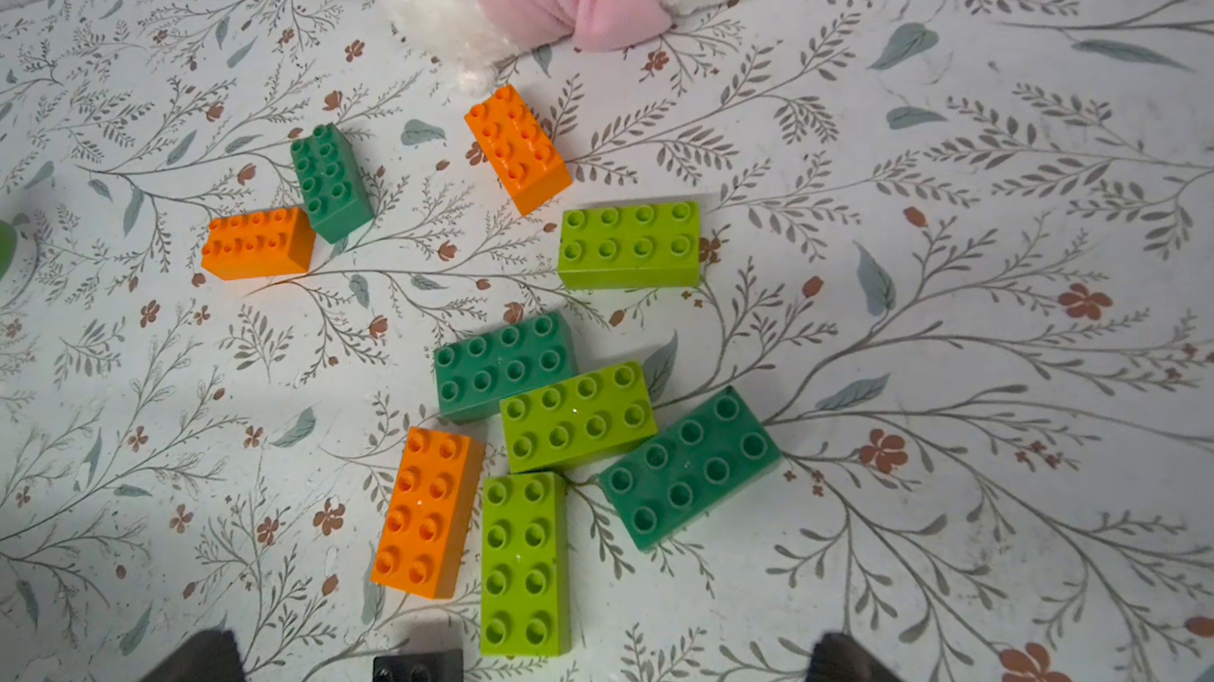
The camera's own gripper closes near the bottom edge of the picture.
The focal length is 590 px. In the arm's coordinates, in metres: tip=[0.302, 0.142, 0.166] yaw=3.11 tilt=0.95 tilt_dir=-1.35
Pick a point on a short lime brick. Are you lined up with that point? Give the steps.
Short lime brick: at (522, 618)
Spot straight below the gripper: (659, 651)
Gap right in the image ≈ -0.048 m
Gap up in the image ≈ 0.010 m
Image right, in the arm's axes = (cos(yaw), sin(yaw)) = (cos(3.11), sin(3.11)) = (-1.000, 0.032)
Image up, in the arm's axes = (-sin(yaw), cos(yaw)) = (-0.032, -1.000)
Move = gap right × image right + gap up × image up = -0.048 × (-1.000, 0.032) + 0.010 × (-0.032, -1.000) = (0.048, -0.012) m
Target = tip + move = (0.302, 0.142) + (0.048, -0.012) = (0.350, 0.130) m
Length of the move = √(0.048² + (-0.012)²) = 0.049 m
Lined up (within 0.02 m)? 0.049 ≥ 0.02, so no
